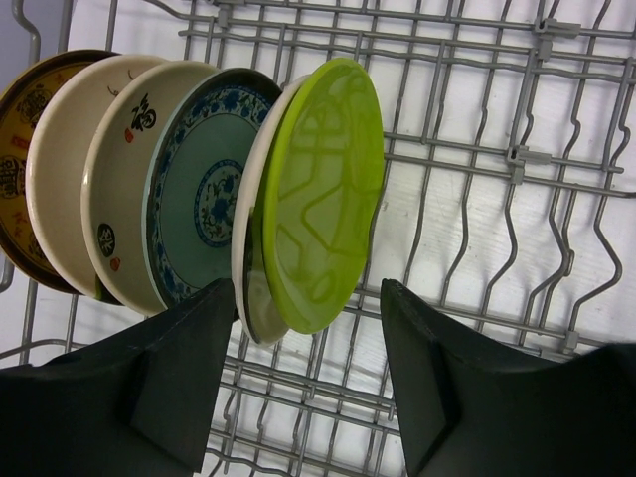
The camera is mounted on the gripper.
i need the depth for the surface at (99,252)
18.6 centimeters
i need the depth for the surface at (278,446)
31.1 centimeters
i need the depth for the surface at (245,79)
20.3 centimeters
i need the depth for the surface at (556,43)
25.5 centimeters
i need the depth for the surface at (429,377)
8.3 centimeters
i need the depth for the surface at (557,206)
26.1 centimeters
